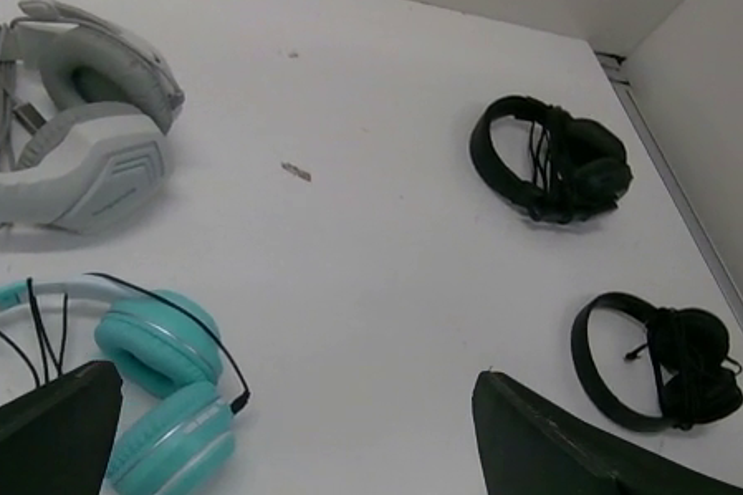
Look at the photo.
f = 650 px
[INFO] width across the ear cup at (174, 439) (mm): 54
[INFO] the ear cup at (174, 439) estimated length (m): 0.084
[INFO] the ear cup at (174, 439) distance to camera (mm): 393
